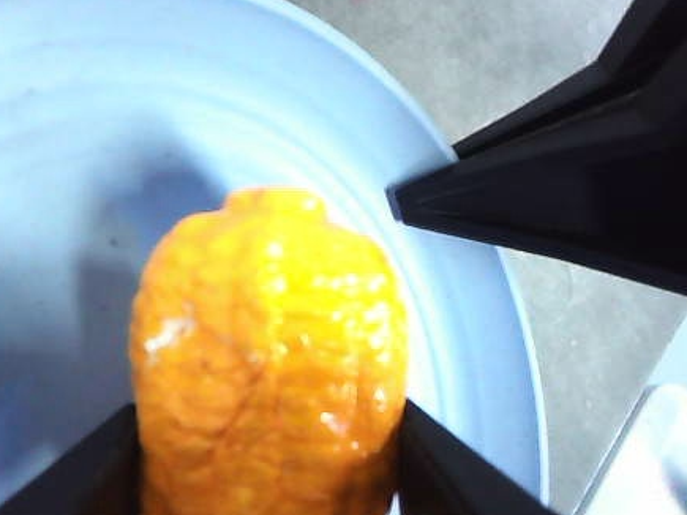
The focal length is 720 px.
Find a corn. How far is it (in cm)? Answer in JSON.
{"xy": [266, 392], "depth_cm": 9.5}
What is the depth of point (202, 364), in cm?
9.6
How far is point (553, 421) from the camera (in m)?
0.342
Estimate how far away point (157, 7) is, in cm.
15.0
